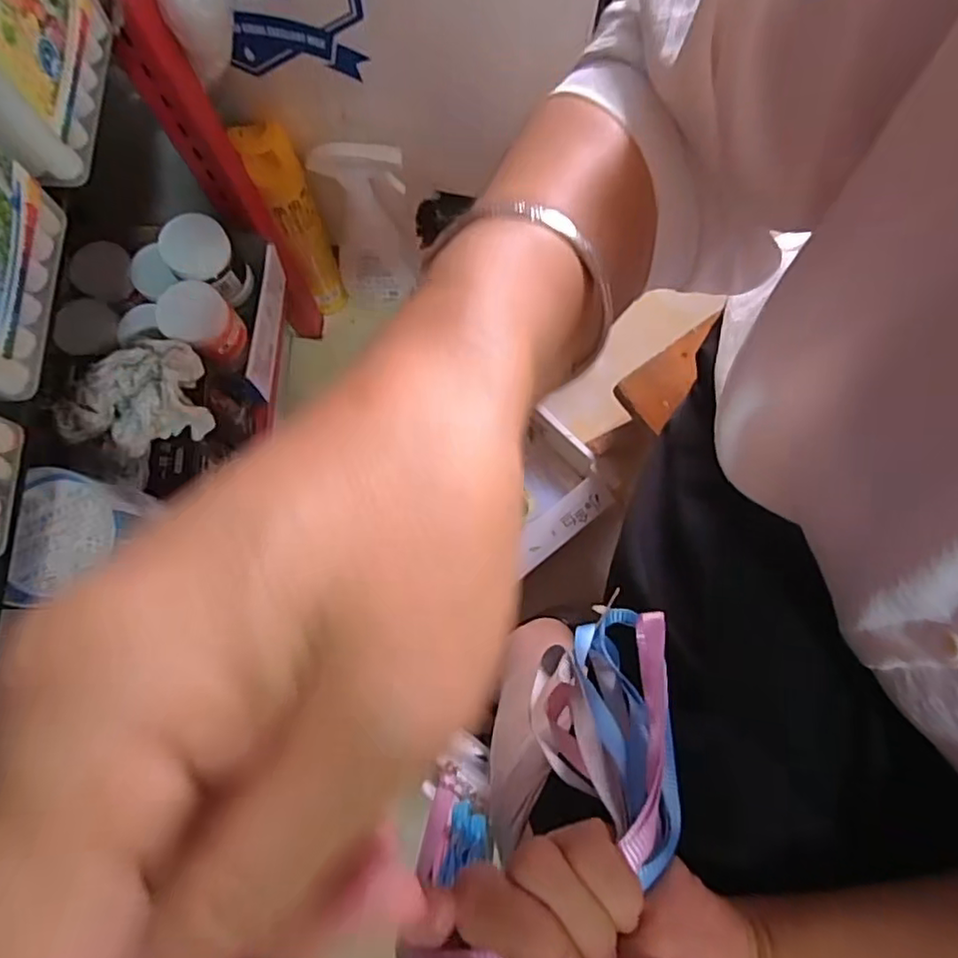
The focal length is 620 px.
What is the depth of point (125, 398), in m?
0.447
